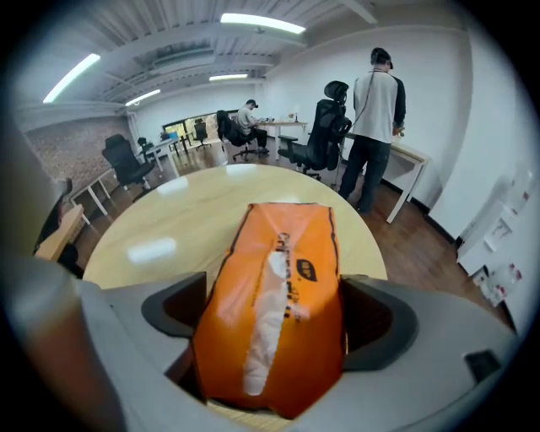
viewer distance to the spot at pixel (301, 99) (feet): 8.3
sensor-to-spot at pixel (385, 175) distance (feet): 5.6
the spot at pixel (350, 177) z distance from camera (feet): 3.8
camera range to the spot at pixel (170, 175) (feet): 7.6
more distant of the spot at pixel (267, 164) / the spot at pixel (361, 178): spot at pixel (267, 164)
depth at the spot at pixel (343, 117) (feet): 2.9
